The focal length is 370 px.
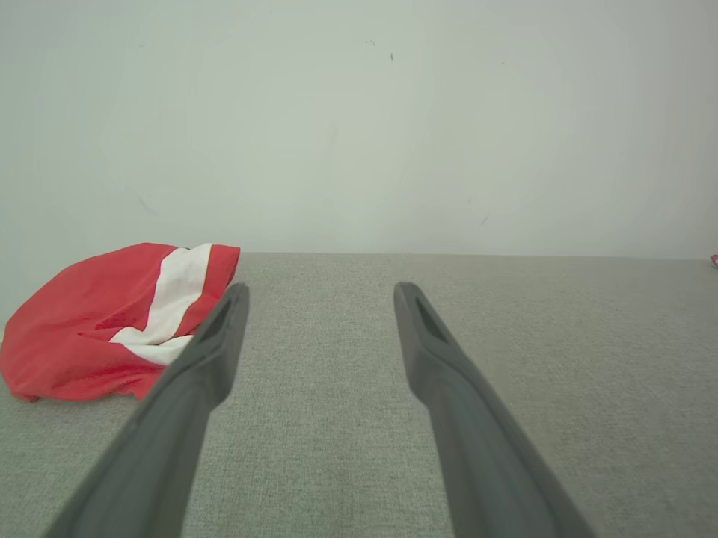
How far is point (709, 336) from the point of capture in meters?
0.34

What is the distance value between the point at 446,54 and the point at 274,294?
1.436 feet

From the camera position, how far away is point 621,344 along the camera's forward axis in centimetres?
32.4

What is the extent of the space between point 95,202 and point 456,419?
27.24 inches

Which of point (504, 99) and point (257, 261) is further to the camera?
point (504, 99)

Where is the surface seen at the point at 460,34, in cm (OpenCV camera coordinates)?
(14.3, -33.4, 53.9)

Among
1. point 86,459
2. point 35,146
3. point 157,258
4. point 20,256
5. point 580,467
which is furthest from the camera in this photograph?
point 20,256

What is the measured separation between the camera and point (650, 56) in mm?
578

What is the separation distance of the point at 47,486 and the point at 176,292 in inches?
6.07

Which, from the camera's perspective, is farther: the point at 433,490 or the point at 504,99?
the point at 504,99

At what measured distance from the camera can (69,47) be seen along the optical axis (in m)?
0.48

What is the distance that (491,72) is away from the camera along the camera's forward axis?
1.847 ft

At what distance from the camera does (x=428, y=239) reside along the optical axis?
2.157 ft

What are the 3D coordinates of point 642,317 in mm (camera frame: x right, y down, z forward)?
(267, 47, 365)

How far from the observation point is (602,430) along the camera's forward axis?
9.64 inches

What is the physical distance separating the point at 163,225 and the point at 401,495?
0.57 m

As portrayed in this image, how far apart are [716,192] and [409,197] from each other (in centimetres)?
54.0

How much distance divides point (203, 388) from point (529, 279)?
0.42 m

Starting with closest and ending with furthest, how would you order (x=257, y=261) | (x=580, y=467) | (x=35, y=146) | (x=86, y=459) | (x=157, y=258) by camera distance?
(x=86, y=459)
(x=580, y=467)
(x=157, y=258)
(x=257, y=261)
(x=35, y=146)

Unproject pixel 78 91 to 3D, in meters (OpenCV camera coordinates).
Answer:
(-0.425, -0.273, 0.503)

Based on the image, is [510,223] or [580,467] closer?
[580,467]

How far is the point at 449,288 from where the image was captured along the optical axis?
0.40 m

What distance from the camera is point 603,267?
481 mm
